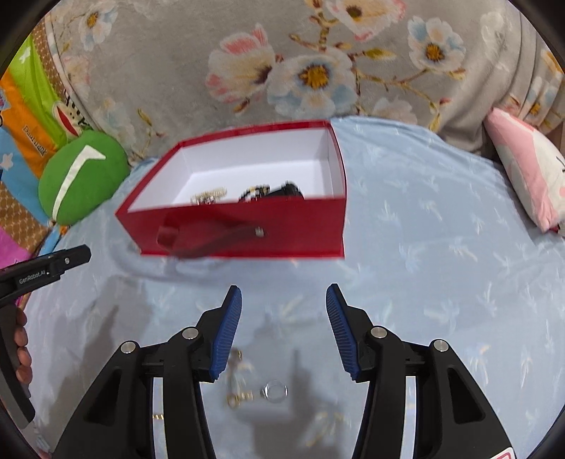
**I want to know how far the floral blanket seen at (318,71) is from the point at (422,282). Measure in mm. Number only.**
470

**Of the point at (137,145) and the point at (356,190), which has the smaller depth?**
point at (356,190)

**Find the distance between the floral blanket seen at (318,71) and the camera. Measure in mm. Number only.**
387

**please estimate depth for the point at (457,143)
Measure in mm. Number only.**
420

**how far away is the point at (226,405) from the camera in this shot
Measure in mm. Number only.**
159

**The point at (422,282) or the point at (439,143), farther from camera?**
point at (439,143)

